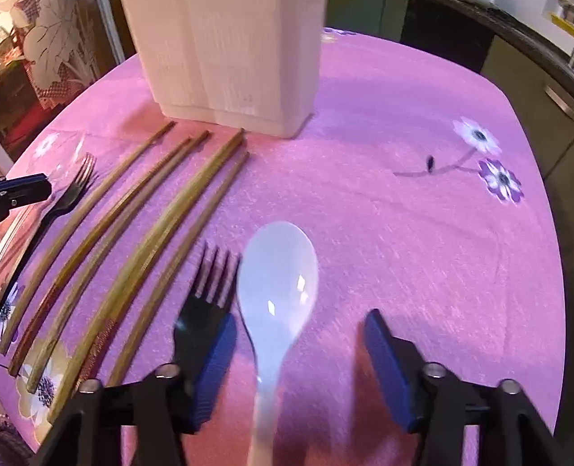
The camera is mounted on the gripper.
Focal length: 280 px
I'd like to know which is nearer the camera: the surface at 434,274 or the surface at 293,155. Use a full sentence.
In this photo, of the surface at 434,274 and the surface at 293,155, the one closer to the camera is the surface at 434,274.
What depth does the camera see the surface at 471,80 at? Use a full sentence.
From the viewpoint of this photo, the surface at 471,80 is 0.282 meters away.
Tell me whether the surface at 466,79 is closer to the camera than the surface at 241,179. Return a boolean.
False
How far off is the surface at 385,168 from whoever took this picture? Use a full sentence.
The surface at 385,168 lies at roughly 0.177 meters from the camera.
